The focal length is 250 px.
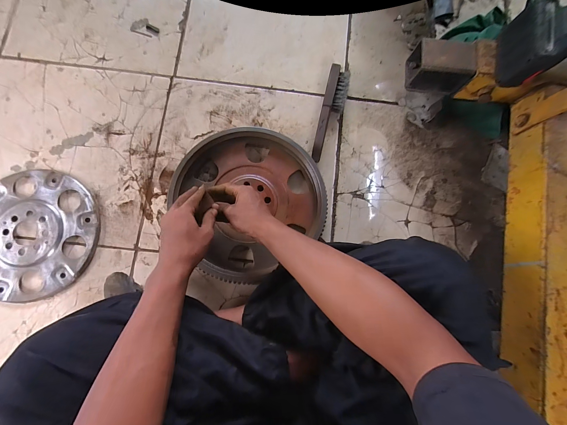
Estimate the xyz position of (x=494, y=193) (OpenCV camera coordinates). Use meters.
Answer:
(0.473, -0.042, 0.569)

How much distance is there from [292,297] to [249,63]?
1.764 ft

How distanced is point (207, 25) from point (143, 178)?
40.2 centimetres

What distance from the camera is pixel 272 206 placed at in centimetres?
53.2

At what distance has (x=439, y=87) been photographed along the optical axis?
48.5cm

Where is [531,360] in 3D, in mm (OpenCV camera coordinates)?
(361, 216, 369)

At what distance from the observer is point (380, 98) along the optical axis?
0.606m

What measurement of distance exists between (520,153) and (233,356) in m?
0.599

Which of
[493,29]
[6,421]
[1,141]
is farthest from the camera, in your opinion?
[1,141]

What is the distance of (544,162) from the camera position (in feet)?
1.330

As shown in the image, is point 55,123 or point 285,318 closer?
point 285,318

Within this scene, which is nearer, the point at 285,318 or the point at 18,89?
the point at 285,318

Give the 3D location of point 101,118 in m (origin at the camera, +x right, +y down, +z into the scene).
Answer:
(-0.410, -0.212, 0.571)

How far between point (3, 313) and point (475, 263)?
99.2cm

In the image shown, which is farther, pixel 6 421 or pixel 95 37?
pixel 95 37

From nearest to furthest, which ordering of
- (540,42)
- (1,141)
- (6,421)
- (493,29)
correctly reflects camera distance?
(6,421), (540,42), (493,29), (1,141)

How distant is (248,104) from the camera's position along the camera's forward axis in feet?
1.935

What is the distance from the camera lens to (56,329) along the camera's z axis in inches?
13.01

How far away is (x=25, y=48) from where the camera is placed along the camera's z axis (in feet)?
1.949

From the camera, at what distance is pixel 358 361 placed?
1.080ft

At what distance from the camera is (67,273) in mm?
511

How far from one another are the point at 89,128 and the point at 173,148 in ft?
0.627

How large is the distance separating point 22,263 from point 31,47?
1.641ft
